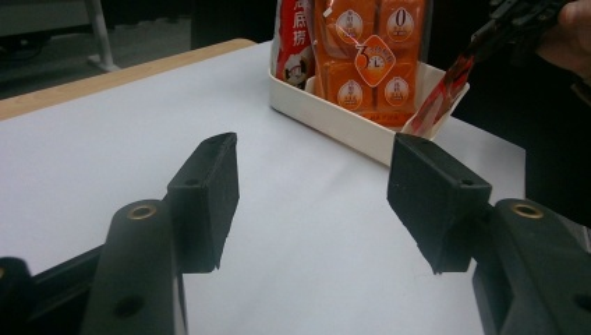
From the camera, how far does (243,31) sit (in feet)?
4.686

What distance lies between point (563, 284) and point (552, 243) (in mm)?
12

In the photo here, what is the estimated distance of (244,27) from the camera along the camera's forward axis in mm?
1416

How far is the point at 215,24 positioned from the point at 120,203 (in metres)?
1.347

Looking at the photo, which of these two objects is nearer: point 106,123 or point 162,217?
point 162,217

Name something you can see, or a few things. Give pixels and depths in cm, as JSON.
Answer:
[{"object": "orange packet", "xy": [370, 57], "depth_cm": 37.1}]

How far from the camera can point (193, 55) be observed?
55.4cm

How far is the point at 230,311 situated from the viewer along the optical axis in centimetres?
21.3

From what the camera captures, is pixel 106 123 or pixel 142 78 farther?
pixel 142 78

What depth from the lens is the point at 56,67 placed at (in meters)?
1.611

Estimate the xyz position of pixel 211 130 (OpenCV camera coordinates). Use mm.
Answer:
(-102, -45, 366)

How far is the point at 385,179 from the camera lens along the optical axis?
0.359 metres

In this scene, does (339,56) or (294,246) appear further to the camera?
(339,56)

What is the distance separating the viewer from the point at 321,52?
0.353m

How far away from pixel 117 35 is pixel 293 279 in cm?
236.8

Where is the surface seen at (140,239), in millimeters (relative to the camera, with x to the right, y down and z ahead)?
(-33, 15, 64)

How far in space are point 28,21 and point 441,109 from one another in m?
1.784

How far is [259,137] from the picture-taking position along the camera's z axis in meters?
0.373
